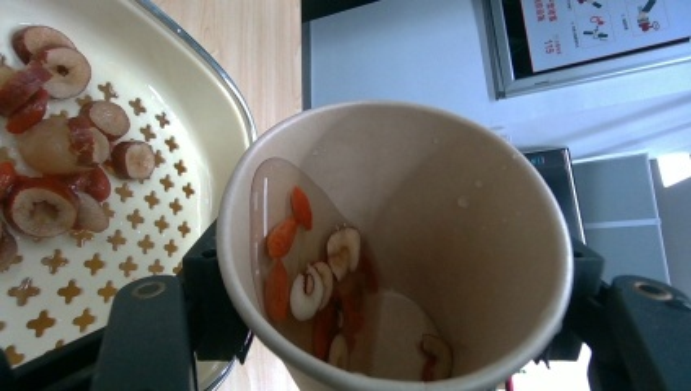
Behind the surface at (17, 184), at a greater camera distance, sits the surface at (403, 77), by 145.9 centimeters.
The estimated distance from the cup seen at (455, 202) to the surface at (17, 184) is 12.5 centimeters.
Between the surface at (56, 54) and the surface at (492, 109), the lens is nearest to the surface at (56, 54).
